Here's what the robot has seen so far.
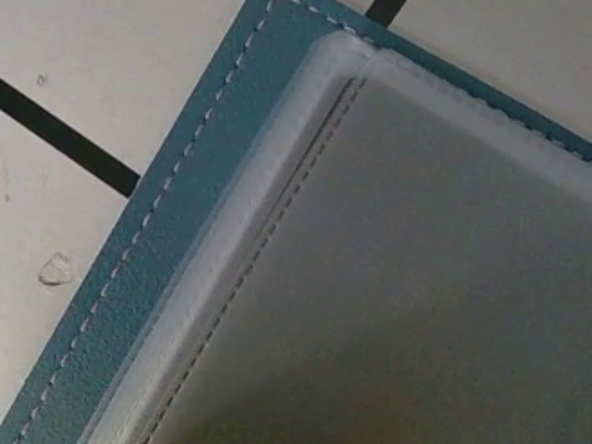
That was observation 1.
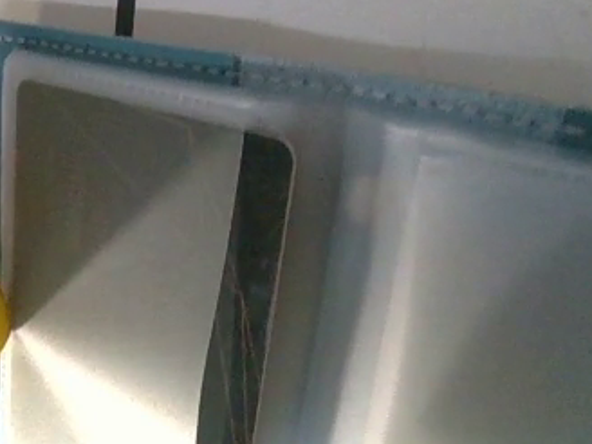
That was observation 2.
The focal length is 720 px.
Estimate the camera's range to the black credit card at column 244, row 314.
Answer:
About 0.102 metres.
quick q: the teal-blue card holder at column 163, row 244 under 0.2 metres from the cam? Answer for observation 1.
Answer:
Yes.
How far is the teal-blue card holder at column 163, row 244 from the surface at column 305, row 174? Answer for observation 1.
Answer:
Straight line: 0.022 metres.
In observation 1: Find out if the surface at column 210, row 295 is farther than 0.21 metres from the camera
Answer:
No.
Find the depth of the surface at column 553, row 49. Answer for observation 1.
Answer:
Roughly 0.113 metres from the viewpoint.
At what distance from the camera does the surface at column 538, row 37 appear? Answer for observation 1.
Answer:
Approximately 0.112 metres.
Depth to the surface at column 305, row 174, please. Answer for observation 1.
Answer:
About 0.098 metres from the camera.
